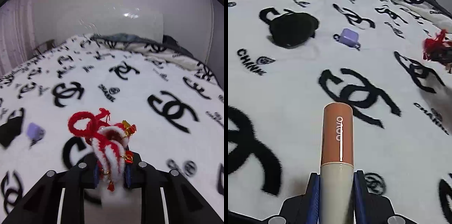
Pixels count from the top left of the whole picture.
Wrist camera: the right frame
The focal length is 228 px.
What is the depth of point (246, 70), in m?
0.247
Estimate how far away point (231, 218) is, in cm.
13.5
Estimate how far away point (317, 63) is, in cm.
30.6
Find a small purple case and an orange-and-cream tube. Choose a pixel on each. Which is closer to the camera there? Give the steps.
Small purple case: at (349, 37), depth: about 37.1 cm
Orange-and-cream tube: at (337, 177), depth: about 10.9 cm
Compare the depths: 10.9 < 37.1
Answer: orange-and-cream tube
